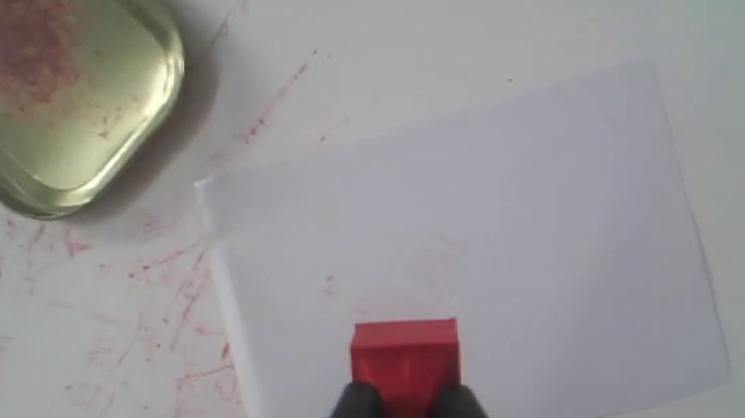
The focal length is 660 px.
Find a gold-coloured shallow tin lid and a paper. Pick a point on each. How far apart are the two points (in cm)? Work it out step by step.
Gold-coloured shallow tin lid: pixel (78, 73), depth ~ 23.3 cm
Paper: pixel (530, 218), depth ~ 22.2 cm
Offset across the image ~ 16.4 cm
Depth offset = 23.3 - 22.2 = 1.1 cm
Straight-line distance = sqrt(offset across the image**2 + depth offset**2) = sqrt(16.4**2 + 1.1**2) = 16.4 cm
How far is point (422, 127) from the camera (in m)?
0.226
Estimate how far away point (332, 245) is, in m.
0.226
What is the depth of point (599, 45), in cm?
22.2
